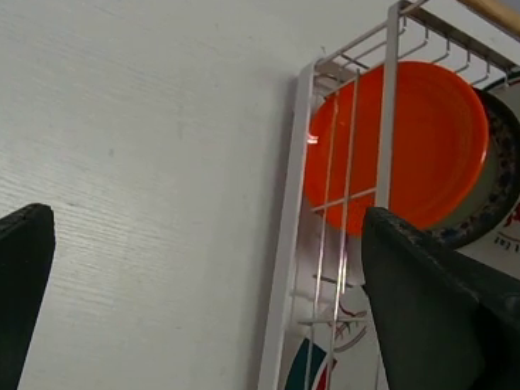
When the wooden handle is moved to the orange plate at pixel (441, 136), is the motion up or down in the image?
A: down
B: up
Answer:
A
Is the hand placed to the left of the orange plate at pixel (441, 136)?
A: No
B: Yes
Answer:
B
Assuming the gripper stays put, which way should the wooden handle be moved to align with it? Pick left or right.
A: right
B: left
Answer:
B
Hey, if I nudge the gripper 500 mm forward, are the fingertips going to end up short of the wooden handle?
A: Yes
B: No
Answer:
B
